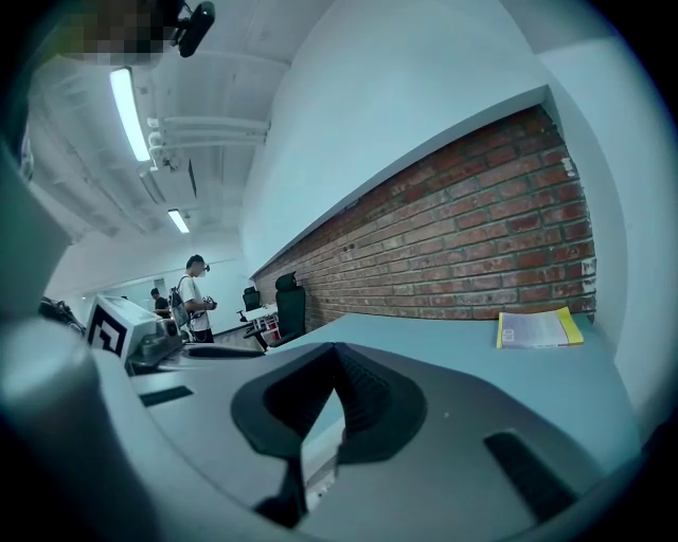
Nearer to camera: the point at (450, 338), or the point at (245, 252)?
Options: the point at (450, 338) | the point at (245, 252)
the point at (450, 338)

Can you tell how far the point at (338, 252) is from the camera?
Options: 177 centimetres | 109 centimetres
109 centimetres

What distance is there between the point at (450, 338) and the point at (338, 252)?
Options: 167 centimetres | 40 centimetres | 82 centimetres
82 centimetres

